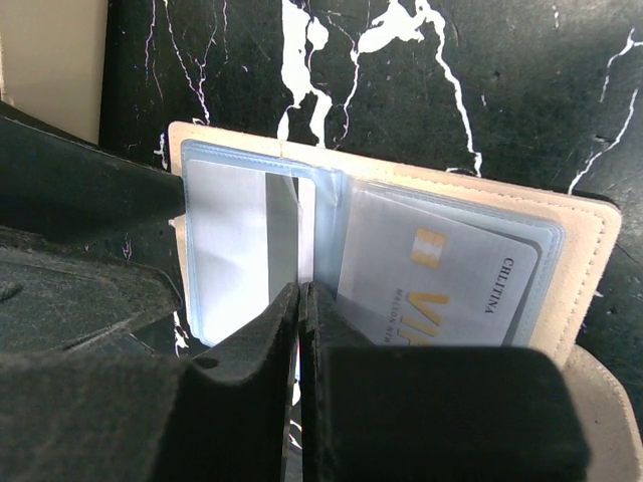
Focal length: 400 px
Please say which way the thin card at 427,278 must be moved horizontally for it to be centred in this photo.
left

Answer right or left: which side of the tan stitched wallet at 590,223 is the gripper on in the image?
left

